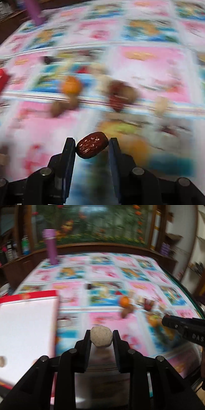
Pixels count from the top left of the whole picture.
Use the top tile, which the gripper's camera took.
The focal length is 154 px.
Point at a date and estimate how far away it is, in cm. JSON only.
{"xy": [92, 148], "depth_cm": 11.7}
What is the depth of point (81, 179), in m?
0.15
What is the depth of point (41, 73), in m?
0.29
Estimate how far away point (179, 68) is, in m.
0.21
